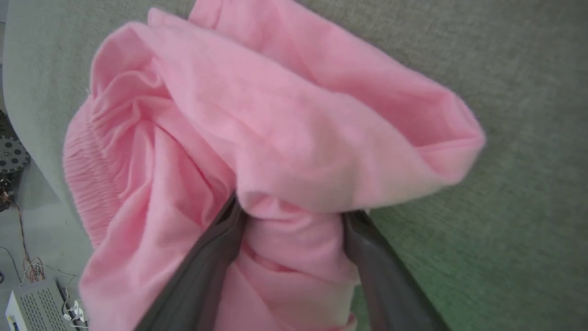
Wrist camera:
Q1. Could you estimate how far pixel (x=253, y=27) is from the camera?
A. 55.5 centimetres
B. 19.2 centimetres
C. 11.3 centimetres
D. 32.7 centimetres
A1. C

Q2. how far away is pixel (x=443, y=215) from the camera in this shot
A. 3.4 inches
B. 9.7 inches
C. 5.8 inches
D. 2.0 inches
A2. A

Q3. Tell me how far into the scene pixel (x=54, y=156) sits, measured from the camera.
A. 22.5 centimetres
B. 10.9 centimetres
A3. A

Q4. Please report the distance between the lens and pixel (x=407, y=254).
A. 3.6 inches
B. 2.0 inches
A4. A

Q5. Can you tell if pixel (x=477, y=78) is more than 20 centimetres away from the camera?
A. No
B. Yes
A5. A

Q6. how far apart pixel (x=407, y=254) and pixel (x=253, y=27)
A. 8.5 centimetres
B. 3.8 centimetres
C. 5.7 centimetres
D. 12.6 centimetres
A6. D

